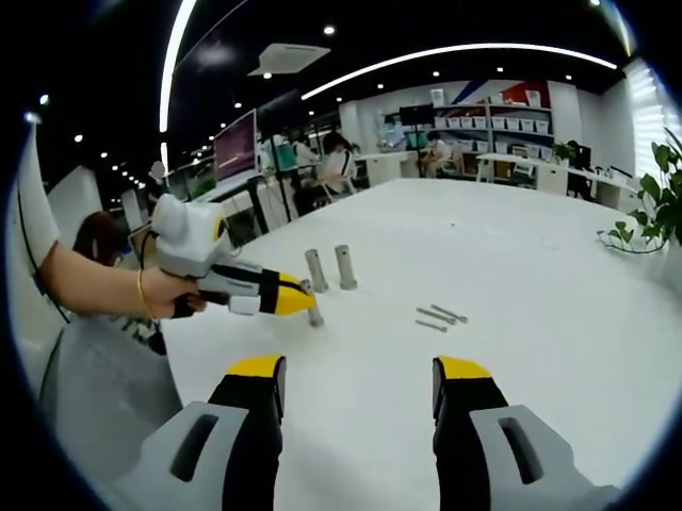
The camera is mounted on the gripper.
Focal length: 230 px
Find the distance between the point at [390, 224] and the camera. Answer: It's roughly 550mm from the lens.
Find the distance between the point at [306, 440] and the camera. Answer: It's roughly 143mm from the lens.
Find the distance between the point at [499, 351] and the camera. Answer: It's roughly 184mm from the lens.
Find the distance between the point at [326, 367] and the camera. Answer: It's roughly 216mm from the lens.
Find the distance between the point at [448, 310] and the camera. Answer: It's roughly 258mm from the lens.
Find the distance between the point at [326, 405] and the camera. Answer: It's roughly 175mm from the lens.
